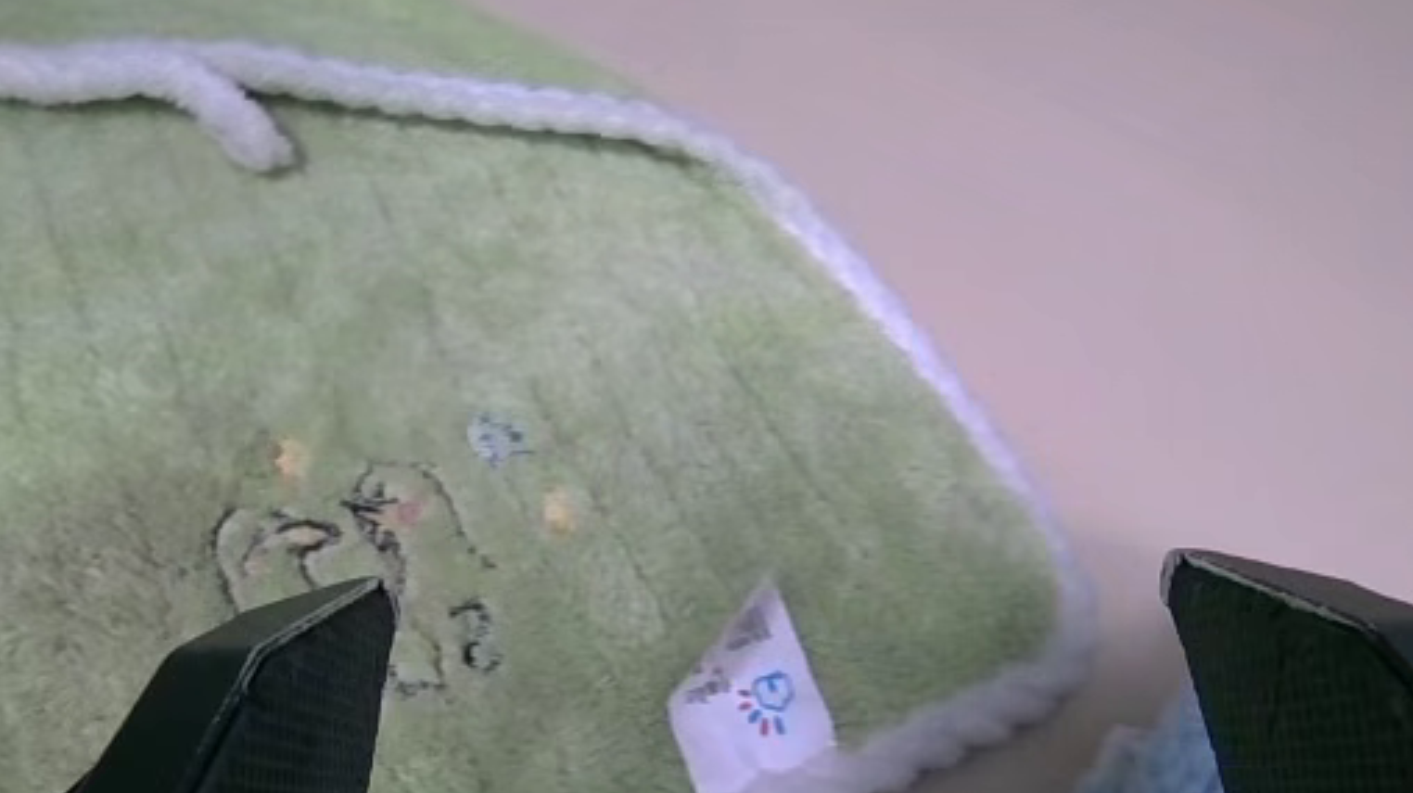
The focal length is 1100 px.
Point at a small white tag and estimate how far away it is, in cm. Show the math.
Position in the image: (749, 713)
Endpoints: (670, 722), (806, 666)
Size in pixels = sqrt((806 - 670)^2 + (722 - 666)^2) = 147 px
Real size: about 2.3 cm
Distance = focal length * real size / size in pixels = 1100 * 2.3 / 147 = 17.2 cm
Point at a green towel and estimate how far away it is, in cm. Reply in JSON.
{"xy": [137, 390], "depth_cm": 19.4}
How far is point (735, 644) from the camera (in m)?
0.171
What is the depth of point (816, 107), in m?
0.266
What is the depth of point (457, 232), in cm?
22.7
